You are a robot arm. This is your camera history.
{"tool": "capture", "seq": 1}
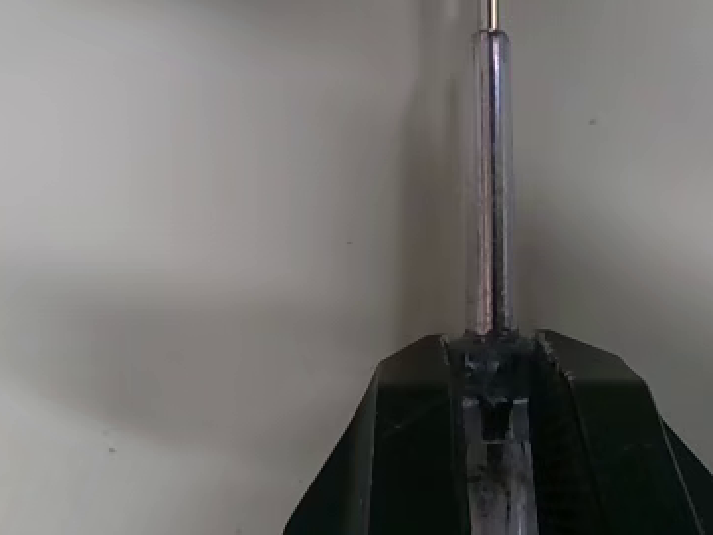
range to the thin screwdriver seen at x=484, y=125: 99 millimetres
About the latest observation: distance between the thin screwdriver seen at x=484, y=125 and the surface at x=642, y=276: 28 millimetres
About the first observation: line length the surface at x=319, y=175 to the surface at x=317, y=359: 23 millimetres
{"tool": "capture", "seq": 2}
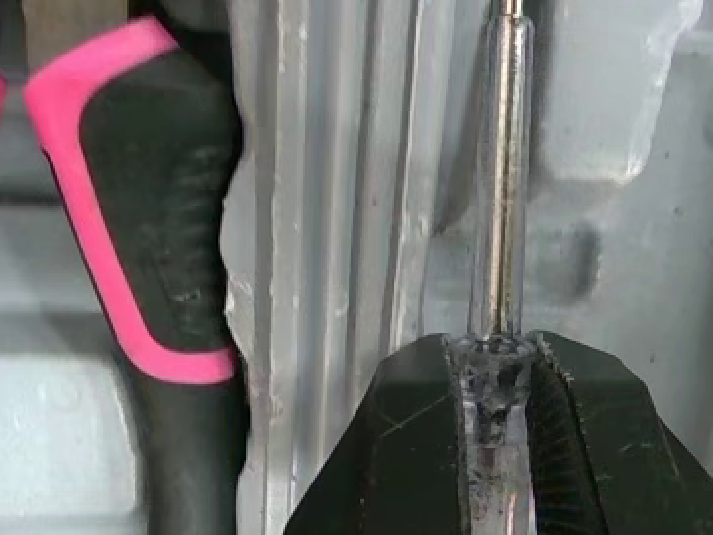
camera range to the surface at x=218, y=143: 94 millimetres
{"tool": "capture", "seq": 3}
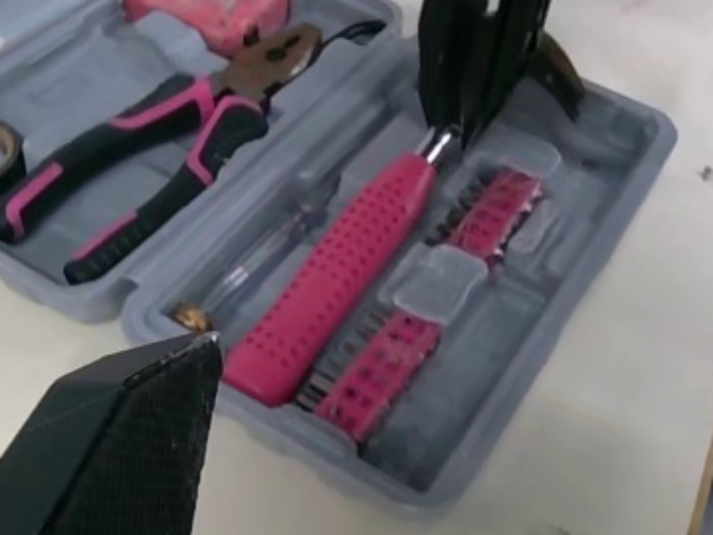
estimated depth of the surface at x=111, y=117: 303 millimetres
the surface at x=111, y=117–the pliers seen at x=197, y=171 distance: 44 millimetres
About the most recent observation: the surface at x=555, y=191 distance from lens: 289 millimetres
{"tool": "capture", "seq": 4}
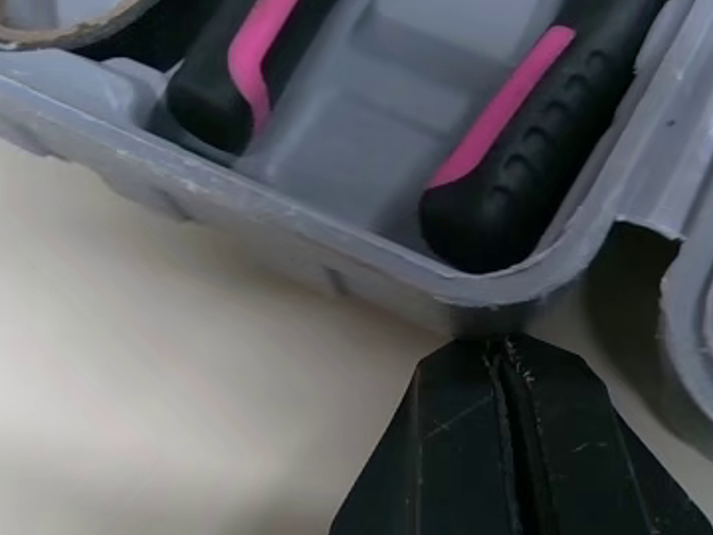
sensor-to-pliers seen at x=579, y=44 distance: 98 millimetres
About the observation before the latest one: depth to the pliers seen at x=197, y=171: 287 millimetres
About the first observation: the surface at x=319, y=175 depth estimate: 99 millimetres
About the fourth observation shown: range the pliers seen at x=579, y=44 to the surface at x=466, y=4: 18 millimetres
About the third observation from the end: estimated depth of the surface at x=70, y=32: 88 millimetres
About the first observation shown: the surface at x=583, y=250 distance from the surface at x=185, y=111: 53 millimetres
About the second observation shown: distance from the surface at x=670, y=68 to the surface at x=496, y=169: 29 millimetres
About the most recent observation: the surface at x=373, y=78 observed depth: 105 millimetres
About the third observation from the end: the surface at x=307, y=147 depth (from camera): 94 millimetres
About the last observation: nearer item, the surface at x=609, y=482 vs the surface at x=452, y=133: the surface at x=609, y=482
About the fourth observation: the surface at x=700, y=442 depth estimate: 80 millimetres
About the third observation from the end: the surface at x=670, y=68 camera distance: 103 millimetres
